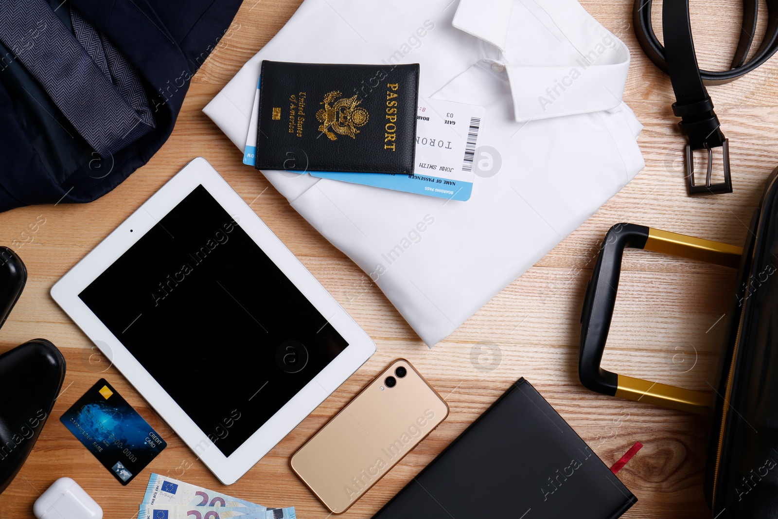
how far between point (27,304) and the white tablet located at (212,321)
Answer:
179 millimeters.
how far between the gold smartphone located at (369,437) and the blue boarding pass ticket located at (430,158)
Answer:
263 millimeters.
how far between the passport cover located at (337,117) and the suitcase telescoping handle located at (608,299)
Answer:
290 millimeters.
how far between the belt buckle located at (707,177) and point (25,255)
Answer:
645 millimeters.
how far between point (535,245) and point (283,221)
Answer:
234 millimeters.
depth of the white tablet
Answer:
497 millimeters.
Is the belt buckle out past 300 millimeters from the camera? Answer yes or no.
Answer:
Yes.
